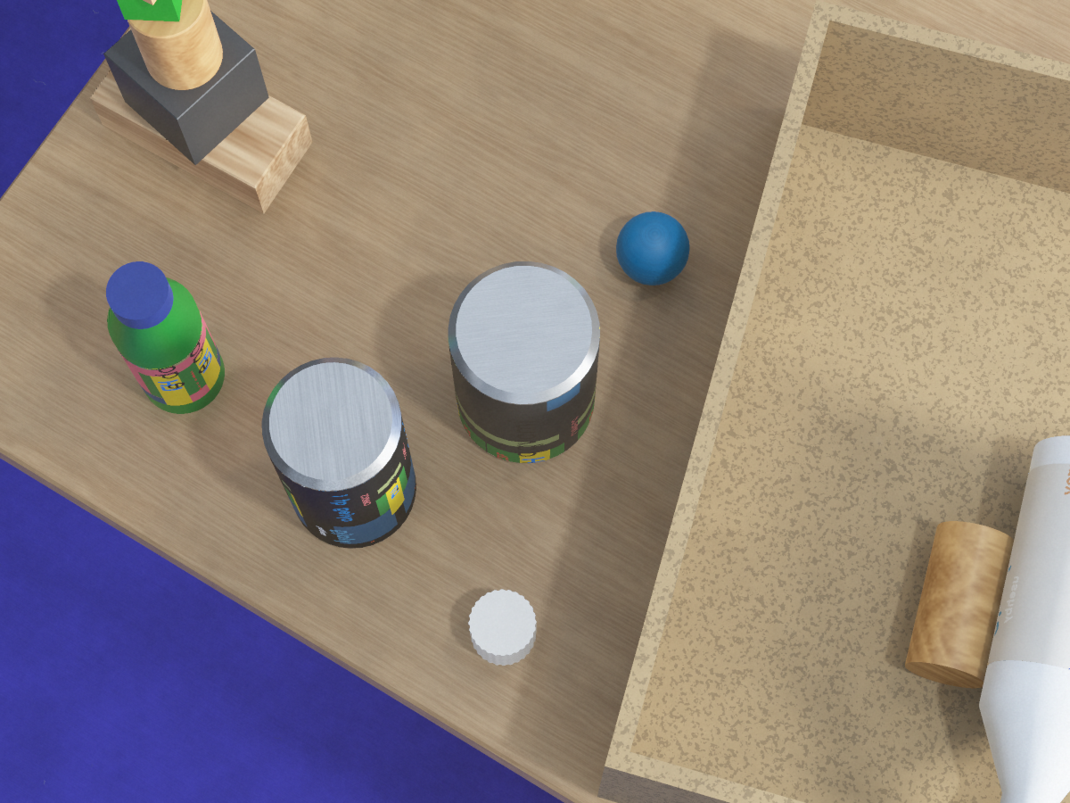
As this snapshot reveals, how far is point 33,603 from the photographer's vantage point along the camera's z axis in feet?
5.865

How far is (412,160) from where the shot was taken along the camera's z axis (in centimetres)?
107.9

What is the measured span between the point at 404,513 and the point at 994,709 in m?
0.311

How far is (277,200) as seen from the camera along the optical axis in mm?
1071

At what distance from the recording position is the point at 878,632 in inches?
39.05

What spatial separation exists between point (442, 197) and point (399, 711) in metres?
0.794

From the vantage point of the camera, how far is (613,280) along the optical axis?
1.056 meters

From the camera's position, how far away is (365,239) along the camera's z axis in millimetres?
1064

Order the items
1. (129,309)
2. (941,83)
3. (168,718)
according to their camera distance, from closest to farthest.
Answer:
1. (129,309)
2. (941,83)
3. (168,718)

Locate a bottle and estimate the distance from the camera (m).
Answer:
(163, 338), 0.941 m

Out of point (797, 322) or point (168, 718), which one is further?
point (168, 718)

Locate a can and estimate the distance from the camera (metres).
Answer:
[524,360], 0.925 metres

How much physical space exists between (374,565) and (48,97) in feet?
3.611

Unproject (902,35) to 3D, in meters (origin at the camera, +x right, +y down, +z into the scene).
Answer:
(0.185, -0.184, 0.967)

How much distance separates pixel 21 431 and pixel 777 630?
1.360ft

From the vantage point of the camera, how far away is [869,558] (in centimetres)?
100.4

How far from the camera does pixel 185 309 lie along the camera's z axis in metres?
0.948

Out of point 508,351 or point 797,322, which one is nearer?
point 508,351

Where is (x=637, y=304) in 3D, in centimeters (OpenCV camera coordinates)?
(5.6, -5.3, 105.1)
